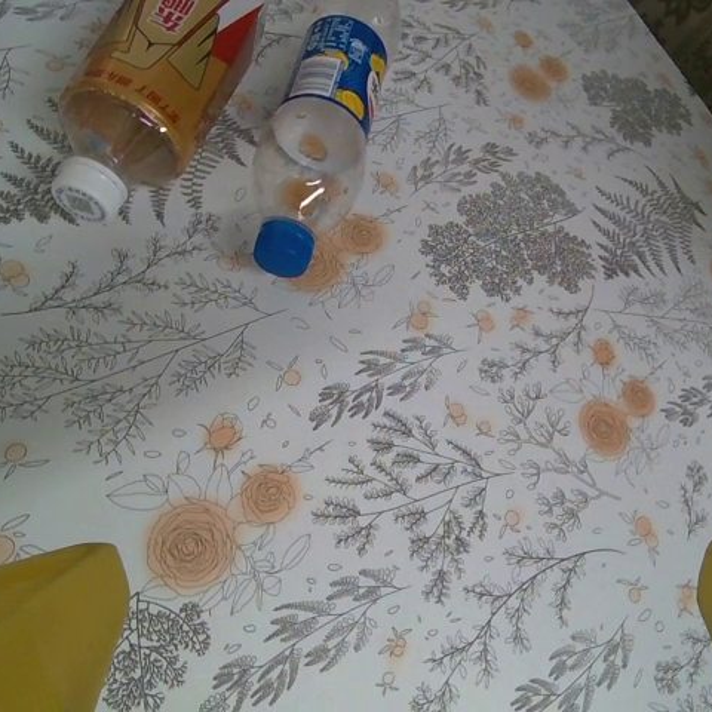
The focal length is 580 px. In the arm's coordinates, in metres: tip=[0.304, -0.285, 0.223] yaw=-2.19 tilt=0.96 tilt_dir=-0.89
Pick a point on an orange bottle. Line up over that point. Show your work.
Orange bottle: at (153, 85)
Where the gripper would land: (251, 617)
Error right in the image ≈ -0.083 m
Error up in the image ≈ 0.235 m
Image right, in the arm's axes = (cos(yaw), sin(yaw)) = (cos(-2.19), sin(-2.19)) = (-0.580, -0.814)
Image up, in the arm's axes = (-sin(yaw), cos(yaw)) = (0.814, -0.580)
Move = error right × image right + error up × image up = -0.083 × (-0.580, -0.814) + 0.235 × (0.814, -0.580) = (0.239, -0.069) m
New position = tip + move = (0.304, -0.285) + (0.239, -0.069) = (0.543, -0.354) m
Distance to move = √(0.239² + (-0.069)²) = 0.249 m
Lined up to begin with (within 0.02 m)? 0.249 ≥ 0.02, so no
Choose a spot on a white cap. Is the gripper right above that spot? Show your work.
White cap: at (88, 189)
Where the gripper would land: (251, 617)
Error right in the image ≈ -0.102 m
Error up in the image ≈ 0.181 m
Image right, in the arm's axes = (cos(yaw), sin(yaw)) = (cos(-2.19), sin(-2.19)) = (-0.580, -0.814)
Image up, in the arm's axes = (-sin(yaw), cos(yaw)) = (0.814, -0.580)
Move = error right × image right + error up × image up = -0.102 × (-0.580, -0.814) + 0.181 × (0.814, -0.580) = (0.206, -0.022) m
New position = tip + move = (0.304, -0.285) + (0.206, -0.022) = (0.510, -0.307) m
Distance to move = √(0.206² + (-0.022)²) = 0.207 m
Lined up (within 0.02 m)? 0.207 ≥ 0.02, so no
